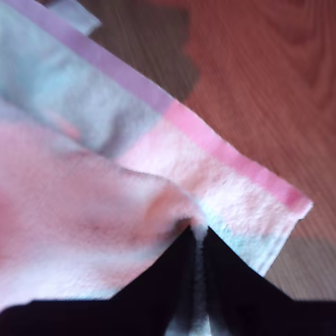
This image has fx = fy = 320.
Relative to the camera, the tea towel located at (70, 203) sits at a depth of 165 mm.
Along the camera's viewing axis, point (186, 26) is 207 mm out.
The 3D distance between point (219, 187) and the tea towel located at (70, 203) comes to 80 mm.
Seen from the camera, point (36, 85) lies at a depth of 193 mm.
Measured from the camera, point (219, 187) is 180 mm away.
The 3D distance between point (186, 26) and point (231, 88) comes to 51 mm.
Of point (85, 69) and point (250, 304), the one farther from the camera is point (85, 69).
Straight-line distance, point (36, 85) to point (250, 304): 177 mm.
